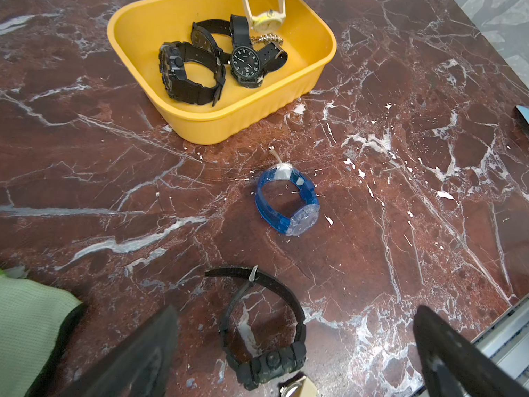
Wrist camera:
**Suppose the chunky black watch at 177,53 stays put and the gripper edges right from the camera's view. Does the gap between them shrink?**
no

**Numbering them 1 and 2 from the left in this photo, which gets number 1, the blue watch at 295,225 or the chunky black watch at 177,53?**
the chunky black watch

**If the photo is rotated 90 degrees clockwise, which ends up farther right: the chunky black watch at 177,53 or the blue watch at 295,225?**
the chunky black watch

